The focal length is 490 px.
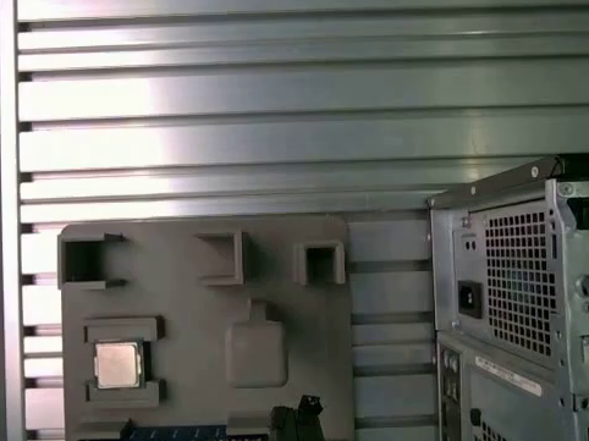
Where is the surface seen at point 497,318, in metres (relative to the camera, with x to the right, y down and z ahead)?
(0.124, 0.060, 0.301)

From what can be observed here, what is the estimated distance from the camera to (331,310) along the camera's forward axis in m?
0.37

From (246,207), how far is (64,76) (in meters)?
0.18

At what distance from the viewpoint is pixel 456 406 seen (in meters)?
0.33

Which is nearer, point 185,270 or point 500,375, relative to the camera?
point 500,375

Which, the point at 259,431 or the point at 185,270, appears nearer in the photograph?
the point at 259,431

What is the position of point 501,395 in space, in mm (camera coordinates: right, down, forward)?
(114, 97, 269)

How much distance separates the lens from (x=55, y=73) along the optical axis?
0.38m

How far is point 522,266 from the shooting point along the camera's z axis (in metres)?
0.27

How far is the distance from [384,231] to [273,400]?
0.15 m

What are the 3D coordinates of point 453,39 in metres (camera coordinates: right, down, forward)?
(0.126, -0.143, 0.396)

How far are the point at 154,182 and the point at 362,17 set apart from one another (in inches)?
8.26

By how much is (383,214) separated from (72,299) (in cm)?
24.8

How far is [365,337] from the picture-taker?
0.38 m

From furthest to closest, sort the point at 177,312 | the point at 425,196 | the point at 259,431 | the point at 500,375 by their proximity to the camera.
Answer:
1. the point at 425,196
2. the point at 177,312
3. the point at 259,431
4. the point at 500,375

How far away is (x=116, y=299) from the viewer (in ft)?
1.18

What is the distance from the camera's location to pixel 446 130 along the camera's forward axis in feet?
1.28

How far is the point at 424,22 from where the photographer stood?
0.40 m

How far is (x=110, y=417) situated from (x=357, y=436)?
188 mm

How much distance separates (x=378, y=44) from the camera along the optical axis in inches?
15.43

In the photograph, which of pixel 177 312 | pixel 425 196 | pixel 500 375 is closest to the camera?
pixel 500 375

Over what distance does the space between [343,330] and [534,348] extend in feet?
0.46

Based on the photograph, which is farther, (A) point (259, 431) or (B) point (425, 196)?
(B) point (425, 196)
